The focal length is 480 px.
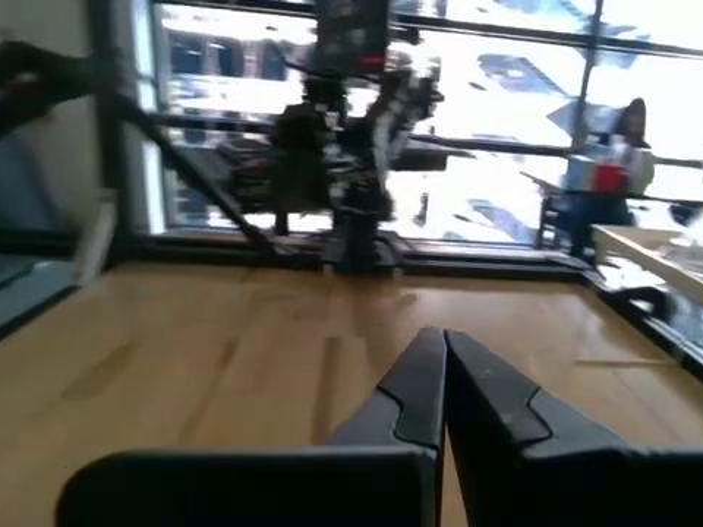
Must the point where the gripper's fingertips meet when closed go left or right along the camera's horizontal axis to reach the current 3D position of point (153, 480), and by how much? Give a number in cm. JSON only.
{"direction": "left", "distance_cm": 3.7}

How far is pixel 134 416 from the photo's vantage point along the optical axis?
39.3cm

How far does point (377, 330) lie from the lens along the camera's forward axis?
0.556 metres

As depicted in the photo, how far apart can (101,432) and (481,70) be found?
145.49 inches

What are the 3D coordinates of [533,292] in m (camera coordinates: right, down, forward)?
(0.278, 0.043, 0.697)

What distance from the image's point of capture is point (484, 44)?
3454 millimetres

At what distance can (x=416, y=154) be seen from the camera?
1314mm

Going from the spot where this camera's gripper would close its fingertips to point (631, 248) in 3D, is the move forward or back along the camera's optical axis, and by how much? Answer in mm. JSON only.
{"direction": "forward", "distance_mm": 289}

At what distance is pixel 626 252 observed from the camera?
405mm

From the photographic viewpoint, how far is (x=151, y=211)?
78.1 cm

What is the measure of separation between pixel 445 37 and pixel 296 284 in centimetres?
337.1

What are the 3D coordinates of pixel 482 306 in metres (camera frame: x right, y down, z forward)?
(0.181, 0.059, 0.638)

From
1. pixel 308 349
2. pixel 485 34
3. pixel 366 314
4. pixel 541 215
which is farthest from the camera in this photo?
pixel 485 34

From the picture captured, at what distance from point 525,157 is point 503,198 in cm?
35.6

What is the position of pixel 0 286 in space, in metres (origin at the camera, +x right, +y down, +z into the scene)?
(-0.435, 0.028, 0.641)

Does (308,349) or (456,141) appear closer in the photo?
(308,349)

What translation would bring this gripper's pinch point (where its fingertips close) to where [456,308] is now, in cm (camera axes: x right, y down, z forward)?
(11.9, 4.1, 52.1)

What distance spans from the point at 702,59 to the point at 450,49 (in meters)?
1.936

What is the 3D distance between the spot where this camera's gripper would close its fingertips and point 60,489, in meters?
0.323

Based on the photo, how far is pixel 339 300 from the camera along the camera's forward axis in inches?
24.92

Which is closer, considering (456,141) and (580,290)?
(580,290)

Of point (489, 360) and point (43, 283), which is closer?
point (489, 360)

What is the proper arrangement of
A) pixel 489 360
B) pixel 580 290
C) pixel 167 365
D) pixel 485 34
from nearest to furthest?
pixel 489 360, pixel 167 365, pixel 580 290, pixel 485 34

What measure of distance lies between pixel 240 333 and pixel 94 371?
0.458 feet

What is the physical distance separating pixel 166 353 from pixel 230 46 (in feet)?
11.416

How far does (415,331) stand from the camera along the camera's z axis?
1.823ft

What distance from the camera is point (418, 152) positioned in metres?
1.314
